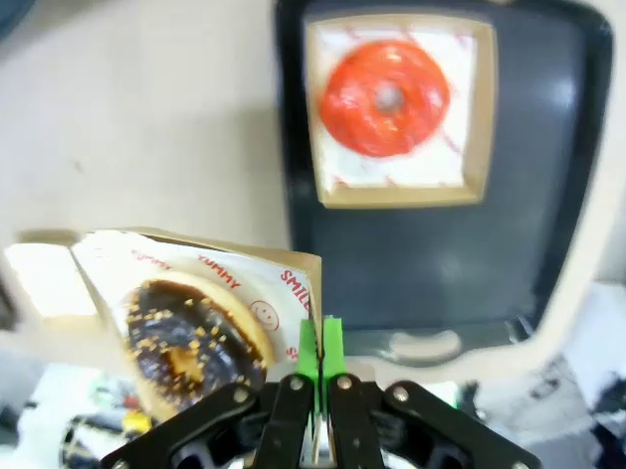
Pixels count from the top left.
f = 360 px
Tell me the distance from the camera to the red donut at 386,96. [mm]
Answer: Maybe 240 millimeters.
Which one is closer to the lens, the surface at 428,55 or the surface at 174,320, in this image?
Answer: I'd say the surface at 174,320.
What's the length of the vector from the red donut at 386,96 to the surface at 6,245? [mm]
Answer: Roughly 516 millimeters.
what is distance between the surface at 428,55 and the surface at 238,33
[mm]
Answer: It's about 146 millimeters.
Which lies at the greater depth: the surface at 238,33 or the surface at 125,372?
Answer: the surface at 125,372
